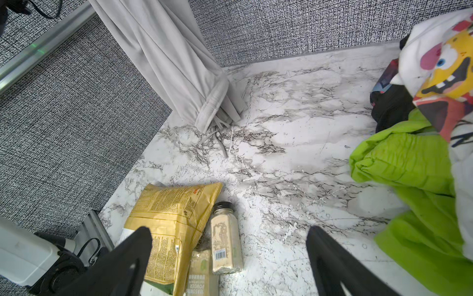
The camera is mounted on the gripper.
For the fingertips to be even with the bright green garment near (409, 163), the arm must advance 4.4 inches.
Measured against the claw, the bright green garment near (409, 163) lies right.
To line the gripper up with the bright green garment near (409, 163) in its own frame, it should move 9.1 inches right and 1.1 inches down.
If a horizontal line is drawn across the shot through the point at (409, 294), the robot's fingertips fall above it.
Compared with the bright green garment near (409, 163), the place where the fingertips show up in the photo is lower.
